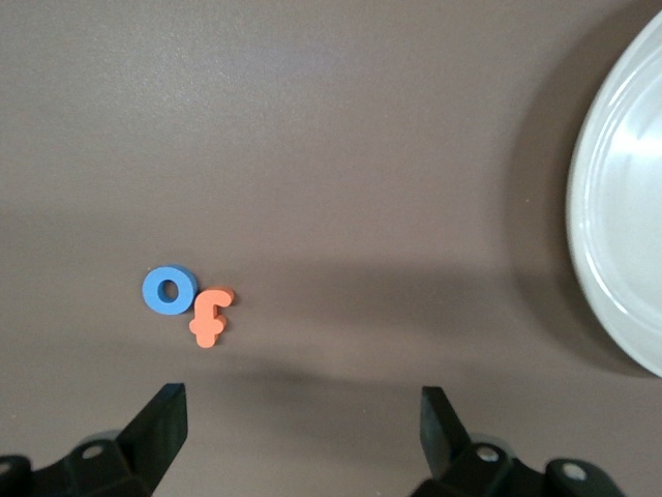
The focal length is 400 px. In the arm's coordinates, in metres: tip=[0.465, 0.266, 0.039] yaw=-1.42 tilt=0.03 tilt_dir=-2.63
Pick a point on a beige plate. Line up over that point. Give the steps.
Beige plate: pixel (622, 197)
Where the gripper would land: (311, 351)
Error right in the picture: about 0.151 m
Error up in the picture: about 0.078 m
Picture right, in the arm's axes = (cos(yaw), sin(yaw)) = (cos(-1.42), sin(-1.42)) = (0.150, -0.989)
Picture up, in the arm's axes = (-sin(yaw), cos(yaw)) = (0.989, 0.150)
Move = error right * picture right + error up * picture up = 0.151 * (0.150, -0.989) + 0.078 * (0.989, 0.150) = (0.100, -0.138) m
Goal = tip + move = (0.465, 0.266) + (0.100, -0.138) = (0.565, 0.128) m
Length of the move = sqrt(0.100^2 + (-0.138)^2) = 0.170 m
Lined up before the move (within 0.02 m)? 0.170 >= 0.02, so no
